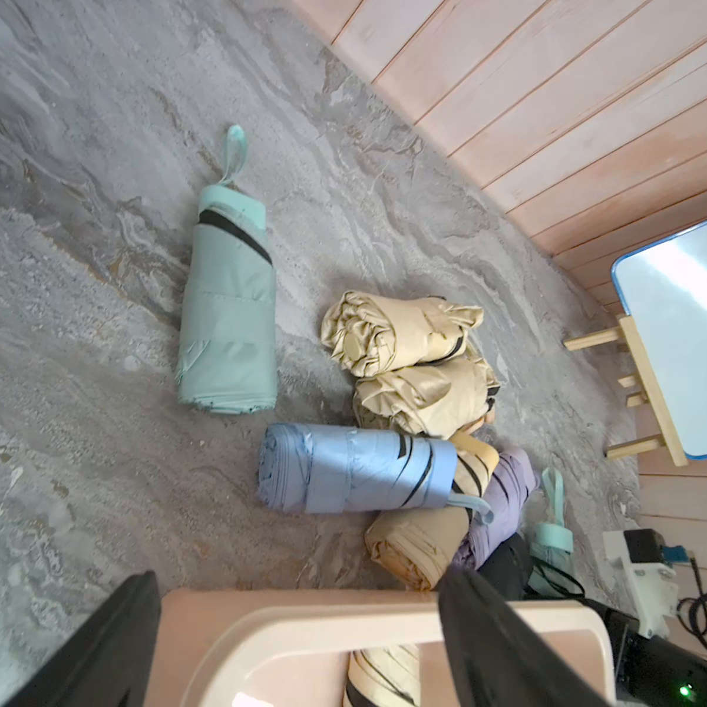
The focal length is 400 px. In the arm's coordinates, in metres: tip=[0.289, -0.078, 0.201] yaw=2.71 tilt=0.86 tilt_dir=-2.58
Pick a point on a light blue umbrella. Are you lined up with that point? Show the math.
Light blue umbrella: pixel (225, 354)
Where the gripper would land if lowered straight down: (138, 505)
Gap right in the picture ≈ 0.040 m
Gap up in the picture ≈ 0.089 m
Picture right, in the arm's axes = (cos(yaw), sin(yaw)) = (cos(2.71), sin(2.71)) = (-0.908, 0.418)
Picture up, in the arm's axes = (-sin(yaw), cos(yaw)) = (-0.418, -0.908)
Move = gap right * picture right + gap up * picture up = 0.040 * (-0.908, 0.418) + 0.089 * (-0.418, -0.908) = (-0.074, -0.064) m
Goal = tip + move = (0.289, -0.078) + (-0.074, -0.064) = (0.215, -0.142) m
Distance to move = sqrt((-0.074)^2 + (-0.064)^2) = 0.098 m
Lined up (within 0.02 m)? 0.098 >= 0.02, so no
